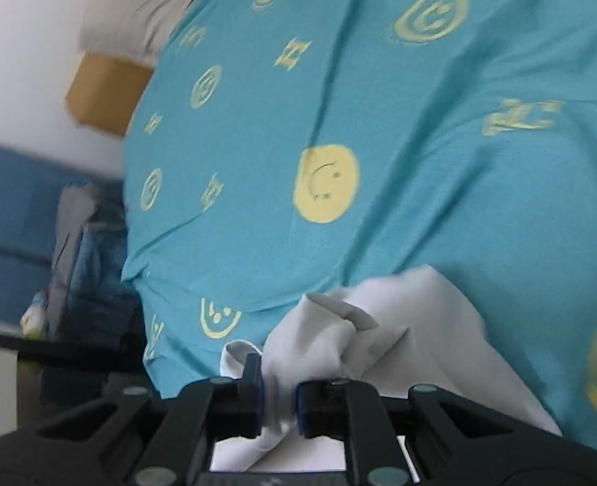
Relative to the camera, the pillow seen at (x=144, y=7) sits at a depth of 77 centimeters.
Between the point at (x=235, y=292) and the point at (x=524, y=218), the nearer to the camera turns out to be the point at (x=524, y=218).
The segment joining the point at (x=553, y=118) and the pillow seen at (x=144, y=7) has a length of 90 centimeters.
